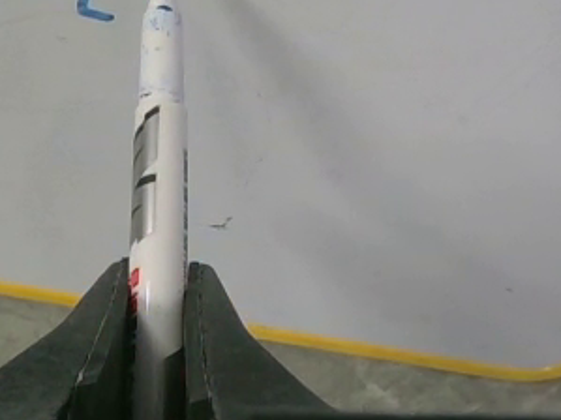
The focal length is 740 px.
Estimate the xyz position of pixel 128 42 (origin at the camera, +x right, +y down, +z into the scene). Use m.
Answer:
(-0.038, -0.041, 0.178)

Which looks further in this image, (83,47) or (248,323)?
(248,323)

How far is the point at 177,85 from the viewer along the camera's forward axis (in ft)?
0.439

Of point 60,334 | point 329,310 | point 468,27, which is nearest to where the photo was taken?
point 60,334

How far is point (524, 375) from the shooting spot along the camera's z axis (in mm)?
272

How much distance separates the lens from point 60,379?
0.088m

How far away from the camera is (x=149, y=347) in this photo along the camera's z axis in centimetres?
11.4

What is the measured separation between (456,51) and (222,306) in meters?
0.094

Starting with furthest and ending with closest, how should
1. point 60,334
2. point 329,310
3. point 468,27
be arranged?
point 329,310
point 468,27
point 60,334

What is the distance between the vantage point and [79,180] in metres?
0.208

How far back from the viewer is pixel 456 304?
0.806ft

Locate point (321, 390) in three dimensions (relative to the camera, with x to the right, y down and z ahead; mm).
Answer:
(15, 67, 278)

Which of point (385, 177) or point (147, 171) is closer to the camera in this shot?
point (147, 171)

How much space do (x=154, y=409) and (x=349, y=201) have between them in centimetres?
11.8

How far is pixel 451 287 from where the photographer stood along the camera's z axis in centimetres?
24.0

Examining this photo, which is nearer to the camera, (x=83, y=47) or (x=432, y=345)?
(x=83, y=47)

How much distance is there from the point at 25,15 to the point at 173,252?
0.086m

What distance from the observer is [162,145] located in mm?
127

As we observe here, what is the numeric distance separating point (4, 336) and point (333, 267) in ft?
0.444

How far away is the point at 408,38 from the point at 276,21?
31 millimetres

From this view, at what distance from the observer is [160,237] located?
121mm

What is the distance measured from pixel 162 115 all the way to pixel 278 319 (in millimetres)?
133

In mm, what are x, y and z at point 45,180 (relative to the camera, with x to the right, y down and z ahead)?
(-68, -8, 208)
